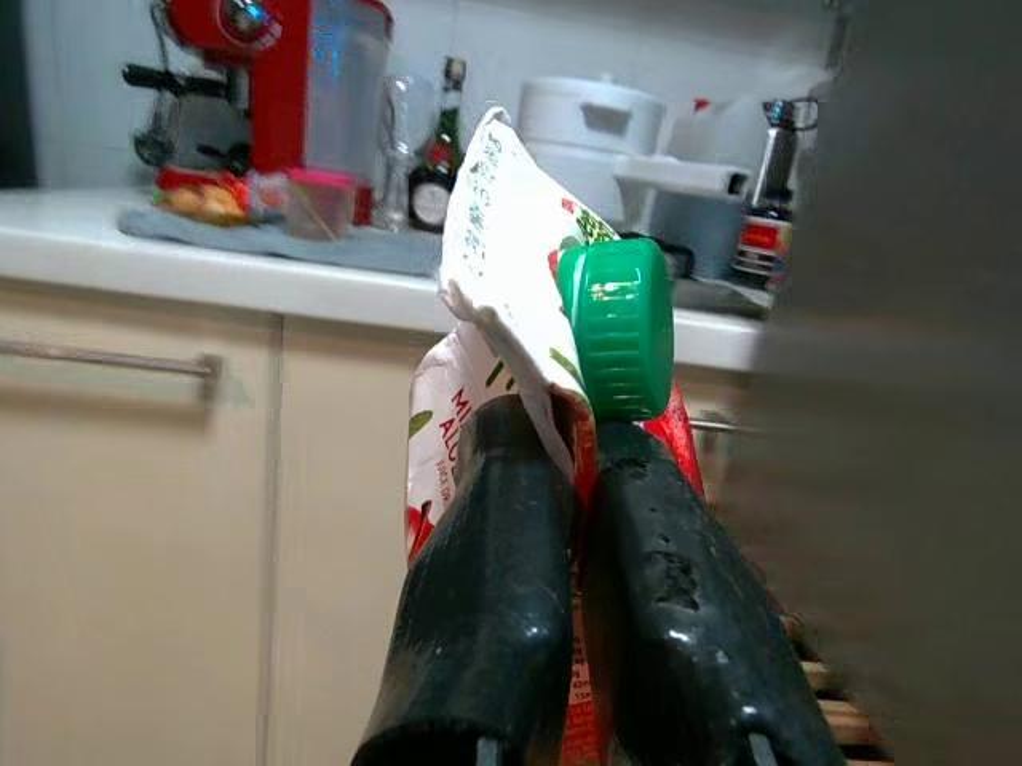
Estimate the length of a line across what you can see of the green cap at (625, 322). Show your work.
Real span ≈ 2.6 cm
Edge pixels: (604, 242), (651, 419)
Span in pixels = √((651 - 604)² + (419 - 242)²) = 183 px
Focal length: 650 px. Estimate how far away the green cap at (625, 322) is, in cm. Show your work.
Depth = focal length · real span / span in pixels = 650 · 2.6 / 183 = 9.2 cm
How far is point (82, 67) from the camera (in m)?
0.923
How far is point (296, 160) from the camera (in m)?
0.791
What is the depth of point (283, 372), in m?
0.523
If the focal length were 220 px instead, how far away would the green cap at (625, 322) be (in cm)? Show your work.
Depth = focal length · real span / span in pixels = 220 · 2.6 / 183 = 3.1 cm
